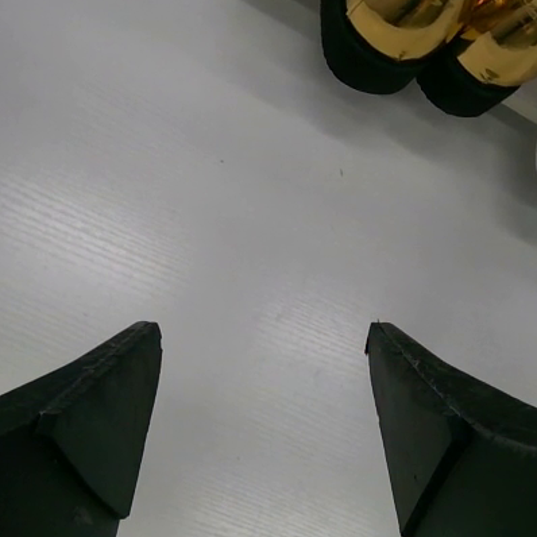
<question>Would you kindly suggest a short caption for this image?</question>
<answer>Gripper above a pale surface near shiny gold items</answer>
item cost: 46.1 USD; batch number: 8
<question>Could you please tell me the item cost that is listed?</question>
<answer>The listed item cost is 46.1 USD.</answer>
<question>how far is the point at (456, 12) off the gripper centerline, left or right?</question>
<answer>Measured sideways from the fingers, the position of the point at (456, 12) is 98 mm right.</answer>
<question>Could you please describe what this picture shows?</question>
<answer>Two dark gripper fingers reach over a pale, faintly grained surface, with a pair of shiny gold items with black rounded ends partly visible at the top right.</answer>
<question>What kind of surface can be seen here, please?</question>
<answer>A pale grey-white surface with faint grain</answer>
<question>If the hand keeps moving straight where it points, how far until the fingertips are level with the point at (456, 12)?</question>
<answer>The remaining forward travel before the fingers are even with the point at (456, 12) is 200 mm.</answer>
